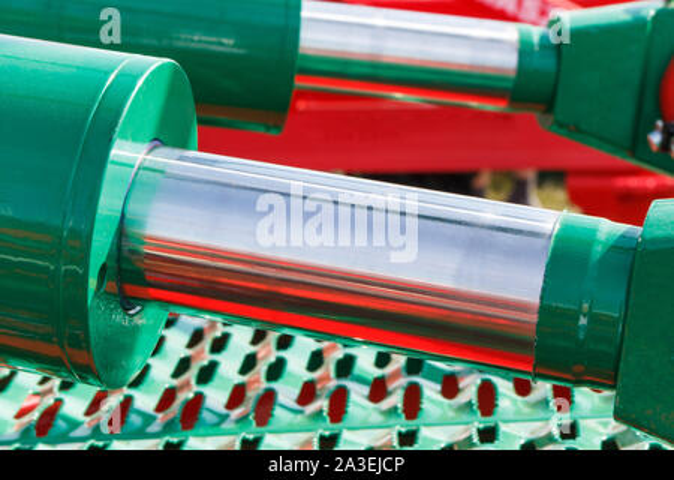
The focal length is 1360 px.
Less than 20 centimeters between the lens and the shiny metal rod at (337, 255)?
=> no
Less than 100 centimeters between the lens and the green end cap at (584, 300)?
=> yes
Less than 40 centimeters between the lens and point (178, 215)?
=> no
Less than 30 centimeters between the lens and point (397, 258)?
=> no
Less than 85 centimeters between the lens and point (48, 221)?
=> yes
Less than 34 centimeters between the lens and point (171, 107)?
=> no
